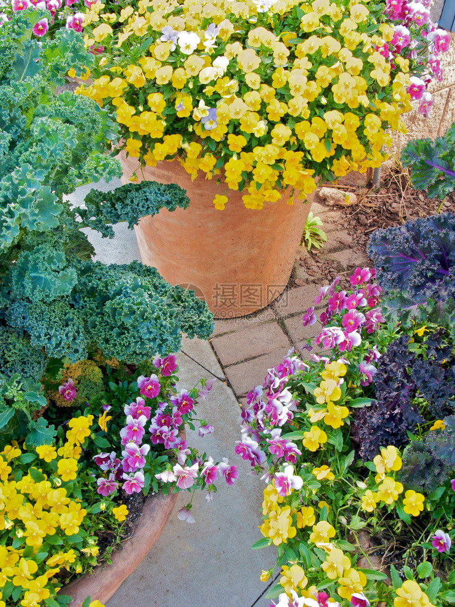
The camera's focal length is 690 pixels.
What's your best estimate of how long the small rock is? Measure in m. 0.11 m
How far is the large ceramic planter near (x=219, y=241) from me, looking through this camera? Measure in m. 1.47 m
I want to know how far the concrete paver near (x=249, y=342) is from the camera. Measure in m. 1.63 m
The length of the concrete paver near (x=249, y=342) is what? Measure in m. 0.17 m
